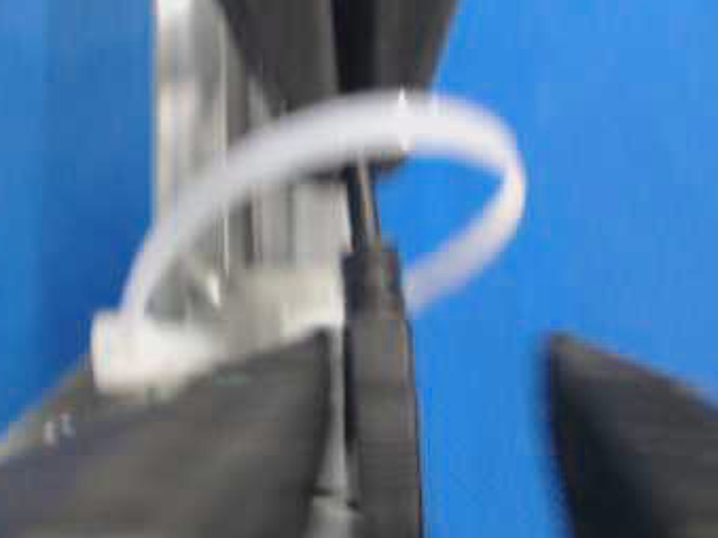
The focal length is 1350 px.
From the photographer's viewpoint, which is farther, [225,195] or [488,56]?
[488,56]

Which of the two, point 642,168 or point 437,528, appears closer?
point 437,528

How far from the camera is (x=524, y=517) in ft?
0.653

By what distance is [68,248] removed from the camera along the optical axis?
218 millimetres

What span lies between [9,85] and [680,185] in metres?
0.113

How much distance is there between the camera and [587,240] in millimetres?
218

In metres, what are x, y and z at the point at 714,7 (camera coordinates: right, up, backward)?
(0.063, 0.046, -0.236)

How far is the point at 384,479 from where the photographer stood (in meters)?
0.138

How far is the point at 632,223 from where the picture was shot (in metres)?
0.219

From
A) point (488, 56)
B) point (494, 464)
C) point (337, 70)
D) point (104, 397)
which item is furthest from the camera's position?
point (488, 56)

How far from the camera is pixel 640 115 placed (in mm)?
227

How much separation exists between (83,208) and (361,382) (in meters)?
0.080

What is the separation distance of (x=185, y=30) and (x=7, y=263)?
1.91 inches

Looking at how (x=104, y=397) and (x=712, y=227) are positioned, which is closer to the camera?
(x=104, y=397)

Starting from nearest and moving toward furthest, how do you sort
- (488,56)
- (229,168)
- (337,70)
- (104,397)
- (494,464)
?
(229,168), (337,70), (104,397), (494,464), (488,56)

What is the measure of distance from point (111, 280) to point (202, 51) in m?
0.041

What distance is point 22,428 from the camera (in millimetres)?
181

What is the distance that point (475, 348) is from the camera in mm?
210

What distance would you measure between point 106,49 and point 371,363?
0.098 metres

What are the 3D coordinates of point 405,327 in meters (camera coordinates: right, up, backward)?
(0.006, -0.007, -0.163)

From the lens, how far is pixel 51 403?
0.182 metres

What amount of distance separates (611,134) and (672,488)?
0.146 meters

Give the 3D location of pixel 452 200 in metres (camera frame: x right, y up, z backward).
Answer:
(0.015, 0.011, -0.220)
